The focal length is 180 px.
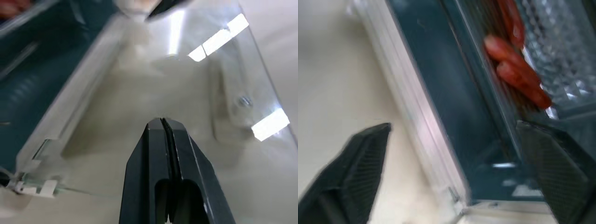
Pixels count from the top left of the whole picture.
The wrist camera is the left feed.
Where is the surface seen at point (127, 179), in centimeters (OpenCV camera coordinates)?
(-0.7, 2.2, 6.0)

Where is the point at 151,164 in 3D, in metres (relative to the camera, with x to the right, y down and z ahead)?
(0.001, 0.017, 0.061)

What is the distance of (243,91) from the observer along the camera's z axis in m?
0.209

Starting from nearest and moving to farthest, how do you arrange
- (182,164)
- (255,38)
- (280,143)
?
(182,164), (280,143), (255,38)

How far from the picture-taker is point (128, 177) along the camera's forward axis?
0.061 meters

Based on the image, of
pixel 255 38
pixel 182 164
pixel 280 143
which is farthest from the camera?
pixel 255 38

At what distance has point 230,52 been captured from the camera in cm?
26.5

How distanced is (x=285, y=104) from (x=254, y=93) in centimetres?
3.2

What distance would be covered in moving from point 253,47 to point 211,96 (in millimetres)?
123

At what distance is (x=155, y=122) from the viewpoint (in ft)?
0.271

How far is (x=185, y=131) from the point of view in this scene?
75 mm

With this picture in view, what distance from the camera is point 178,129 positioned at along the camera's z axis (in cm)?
7.5

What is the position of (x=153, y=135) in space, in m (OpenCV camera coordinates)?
(0.002, 0.009, 0.073)

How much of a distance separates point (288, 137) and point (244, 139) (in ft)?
0.127

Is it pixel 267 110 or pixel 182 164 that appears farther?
pixel 267 110

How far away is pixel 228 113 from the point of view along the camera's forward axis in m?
0.191

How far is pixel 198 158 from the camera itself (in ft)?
0.212

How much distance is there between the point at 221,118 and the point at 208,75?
72mm

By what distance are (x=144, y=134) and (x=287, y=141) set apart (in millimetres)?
154

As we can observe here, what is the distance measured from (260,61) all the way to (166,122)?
226mm

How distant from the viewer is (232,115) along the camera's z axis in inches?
7.42

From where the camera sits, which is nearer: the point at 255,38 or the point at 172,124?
the point at 172,124
